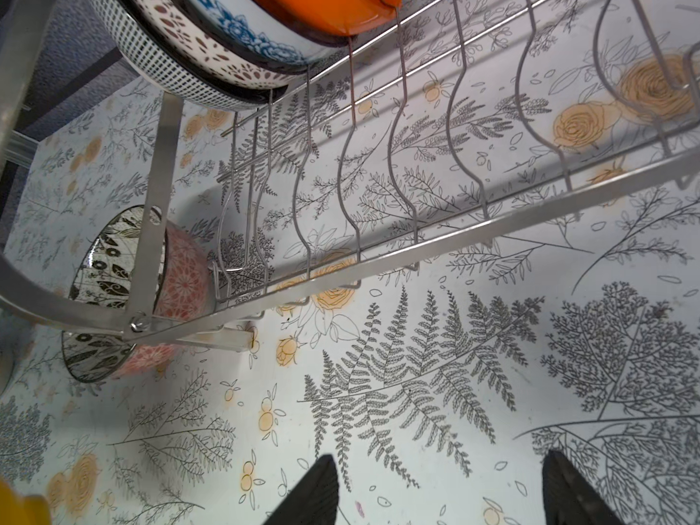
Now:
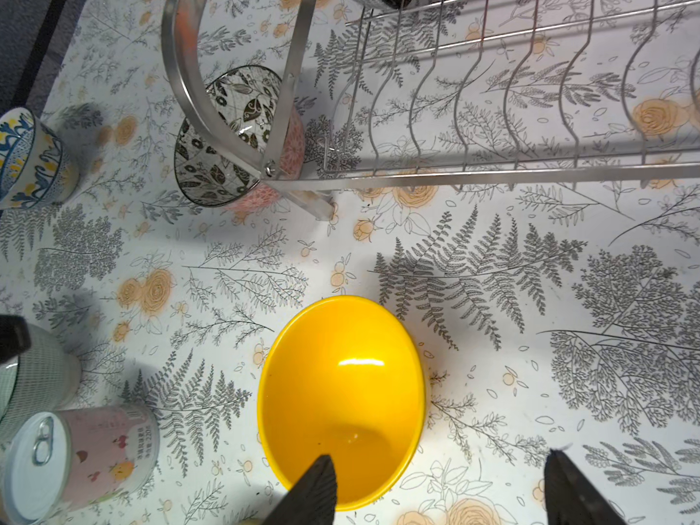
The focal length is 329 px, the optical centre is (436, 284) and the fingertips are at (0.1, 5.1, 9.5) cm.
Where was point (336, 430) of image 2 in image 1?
out of view
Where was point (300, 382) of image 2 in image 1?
out of view
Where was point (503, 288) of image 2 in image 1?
[457, 385]
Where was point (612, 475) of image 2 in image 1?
out of view
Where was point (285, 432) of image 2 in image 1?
out of view
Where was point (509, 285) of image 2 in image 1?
[463, 379]
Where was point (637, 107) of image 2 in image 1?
[557, 120]
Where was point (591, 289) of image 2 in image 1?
[566, 359]
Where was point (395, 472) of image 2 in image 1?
out of view
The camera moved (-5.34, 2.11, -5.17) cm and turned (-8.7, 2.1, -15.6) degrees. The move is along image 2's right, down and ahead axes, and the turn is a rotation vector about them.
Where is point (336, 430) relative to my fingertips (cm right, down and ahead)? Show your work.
In image 1: out of view, so can't triangulate
Estimated depth ≈ 23.5 cm
Right of the camera ≈ -7.2 cm
Down from the camera ≈ 9.8 cm
From the fingertips = (right, down, depth) - fingertips = (-7.2, 9.8, 23.5) - (0.1, 5.1, 9.5) = (-7.3, 4.7, 14.0) cm
If I closed now, would that point be between the fingertips? no
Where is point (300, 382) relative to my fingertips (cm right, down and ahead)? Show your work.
In image 1: out of view, so can't triangulate
Estimated depth ≈ 22.7 cm
Right of the camera ≈ -9.4 cm
Down from the camera ≈ 6.4 cm
From the fingertips = (right, down, depth) - fingertips = (-9.4, 6.4, 22.7) - (0.1, 5.1, 9.5) = (-9.5, 1.3, 13.2) cm
If I closed now, would that point be between the fingertips? no
